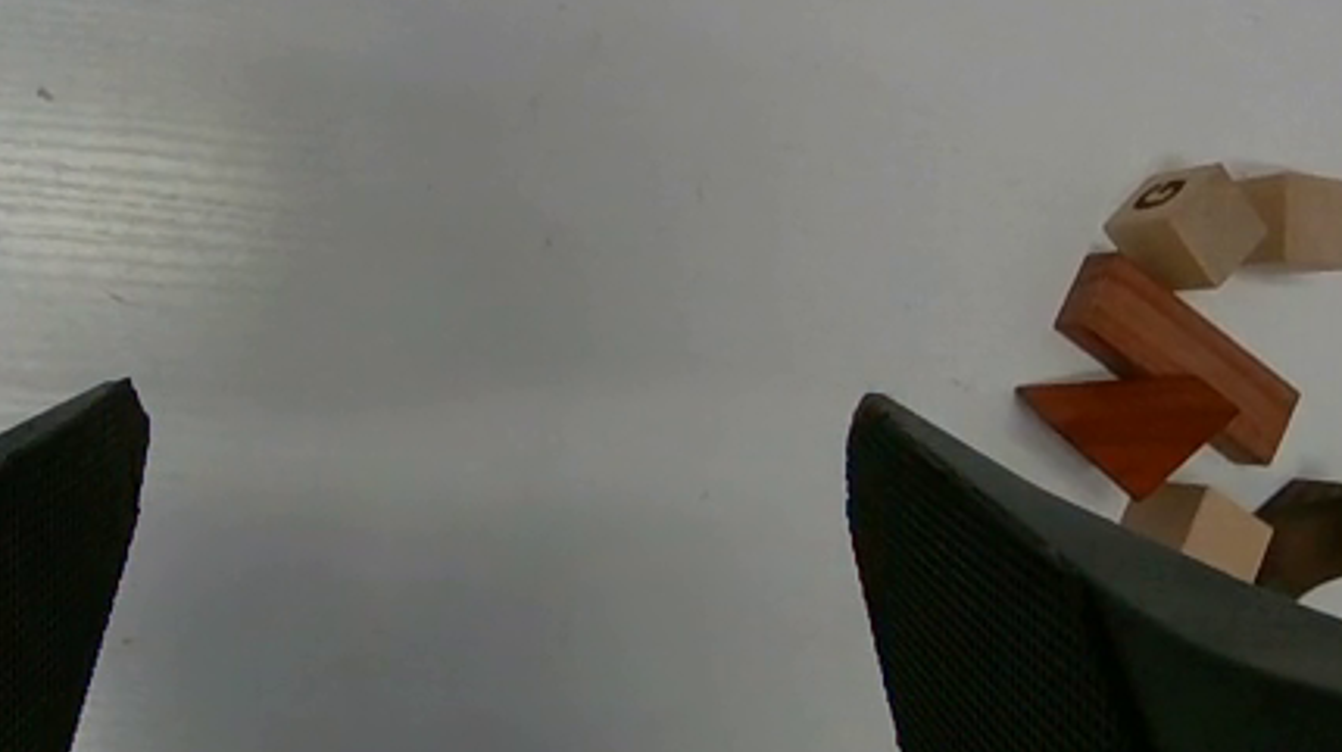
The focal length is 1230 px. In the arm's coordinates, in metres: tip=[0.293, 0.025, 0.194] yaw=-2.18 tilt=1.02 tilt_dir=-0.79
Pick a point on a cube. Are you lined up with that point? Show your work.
Cube: pixel (1187, 226)
Where the gripper would land if it went straight down: (316, 404)
Gap right in the picture ≈ 0.269 m
Gap up in the picture ≈ 0.060 m
Picture right, in the arm's axes = (cos(yaw), sin(yaw)) = (cos(-2.18), sin(-2.18)) = (-0.572, -0.820)
Picture up, in the arm's axes = (-sin(yaw), cos(yaw)) = (0.820, -0.572)
Move = gap right × picture right + gap up × picture up = 0.269 × (-0.572, -0.820) + 0.060 × (0.820, -0.572) = (-0.105, -0.255) m
New position = tip + move = (0.293, 0.025) + (-0.105, -0.255) = (0.188, -0.230) m
Distance to move = √((-0.105)² + (-0.255)²) = 0.276 m
Lined up (within 0.02 m)? 0.276 ≥ 0.02, so no
